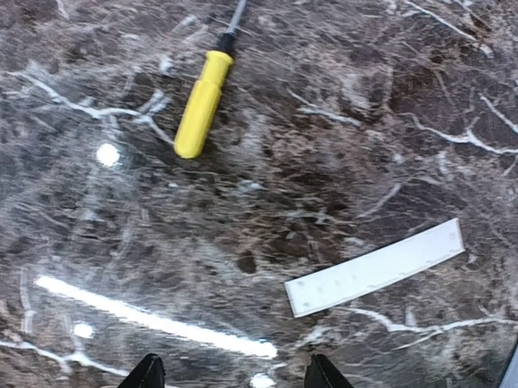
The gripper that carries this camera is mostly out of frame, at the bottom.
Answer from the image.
> how much sideways and how much vertical for the gripper to target the screwdriver at column 191, row 136
I need it in centimeters. Roughly is fine.
3 cm to the left, 5 cm up.
> how far r the fingers from the white cover strip at column 329, row 287
I need it in centimeters. Roughly is fine.
14 cm.
> What's the approach-axis offset to the screwdriver at column 191, row 136 from the fingertips, in centimeters? Roughly is fine.
15 cm.
